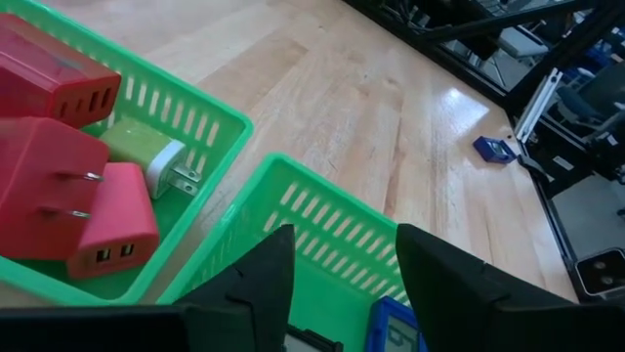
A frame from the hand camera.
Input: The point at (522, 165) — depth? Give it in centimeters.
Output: 48.2
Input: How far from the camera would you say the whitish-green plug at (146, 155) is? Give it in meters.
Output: 0.158
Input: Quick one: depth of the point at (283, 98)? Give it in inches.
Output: 11.9
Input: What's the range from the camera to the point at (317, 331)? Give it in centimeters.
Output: 17.2
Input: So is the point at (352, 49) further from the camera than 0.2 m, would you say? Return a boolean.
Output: True
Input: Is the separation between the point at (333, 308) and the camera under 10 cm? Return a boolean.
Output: False
